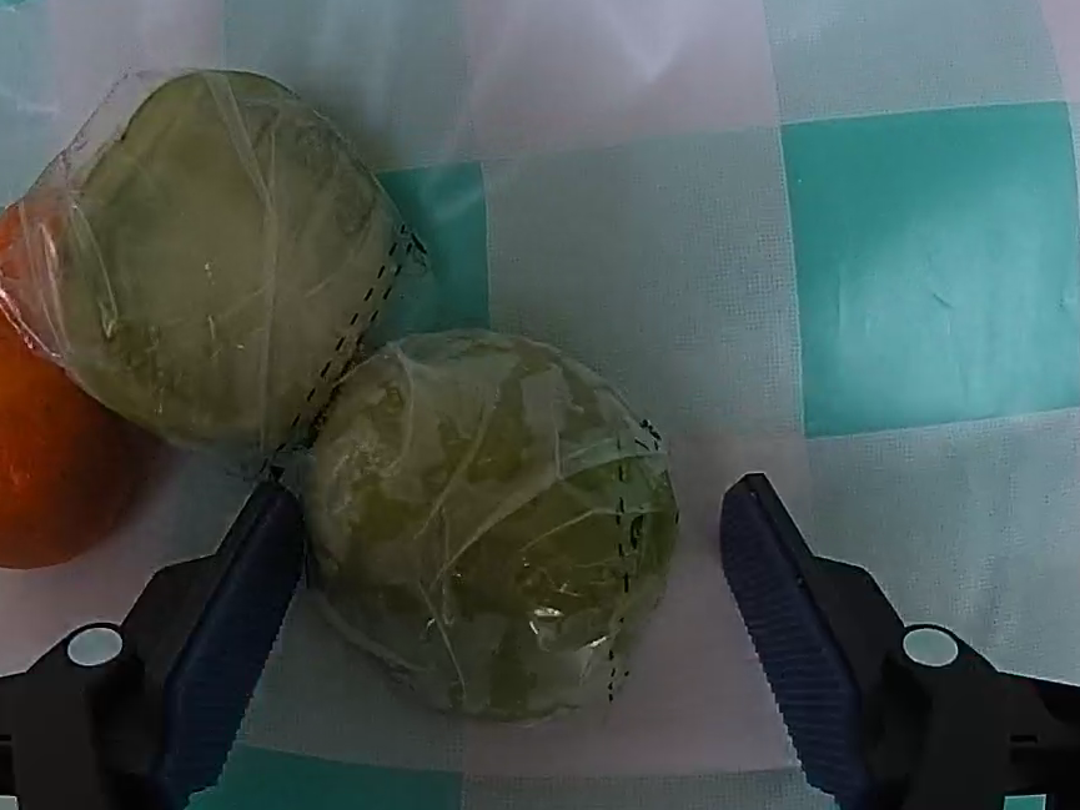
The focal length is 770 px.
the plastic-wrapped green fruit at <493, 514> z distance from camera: 0.094 meters
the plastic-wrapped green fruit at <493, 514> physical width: 0.051 meters
